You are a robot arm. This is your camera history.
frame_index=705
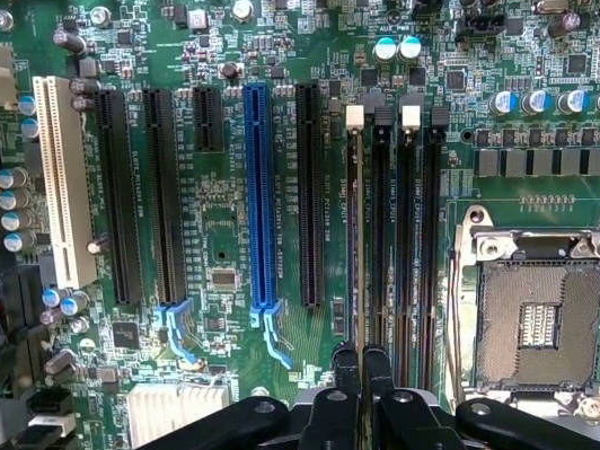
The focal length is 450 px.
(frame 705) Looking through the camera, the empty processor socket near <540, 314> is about 186 millimeters away.
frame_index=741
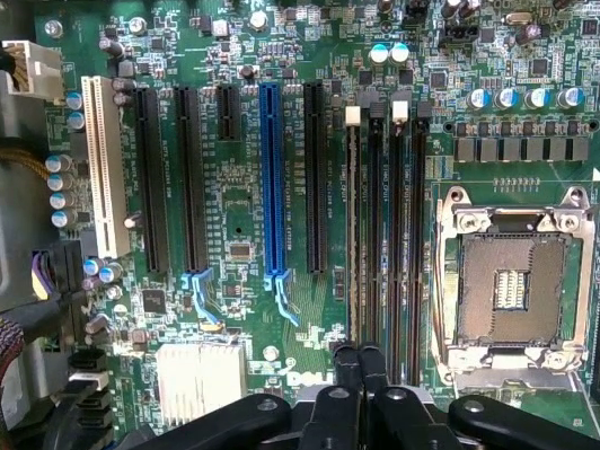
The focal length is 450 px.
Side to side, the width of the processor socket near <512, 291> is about 74 millimeters.
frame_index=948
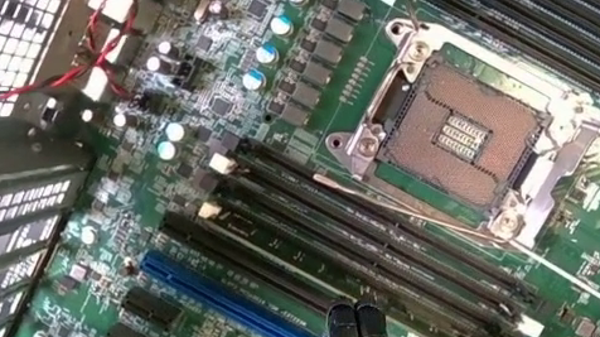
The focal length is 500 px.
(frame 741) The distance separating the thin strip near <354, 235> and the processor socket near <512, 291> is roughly 83 millimeters.
